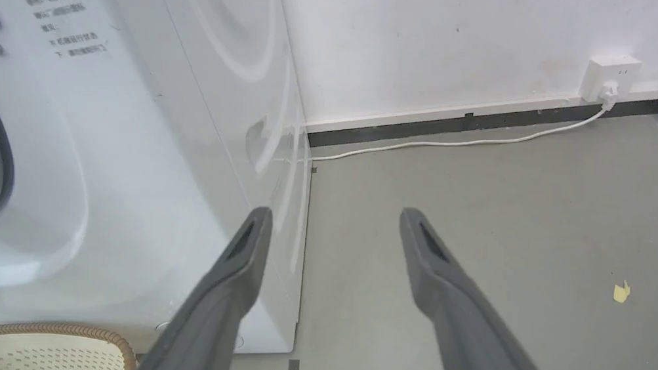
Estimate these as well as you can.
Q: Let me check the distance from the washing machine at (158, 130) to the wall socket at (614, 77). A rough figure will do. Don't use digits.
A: ninety-one centimetres
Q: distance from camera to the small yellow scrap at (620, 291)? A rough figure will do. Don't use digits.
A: forty-seven centimetres
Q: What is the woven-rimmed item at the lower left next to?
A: The large white appliance
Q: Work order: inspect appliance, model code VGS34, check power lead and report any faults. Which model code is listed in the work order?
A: The model code listed is VGS34.
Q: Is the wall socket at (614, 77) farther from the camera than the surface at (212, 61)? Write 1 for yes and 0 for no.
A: 1
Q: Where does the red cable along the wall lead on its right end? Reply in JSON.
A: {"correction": "the cable is white, not red", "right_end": "plugged into the wall socket"}
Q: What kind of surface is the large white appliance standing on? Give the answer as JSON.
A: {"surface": "plain grey floor"}
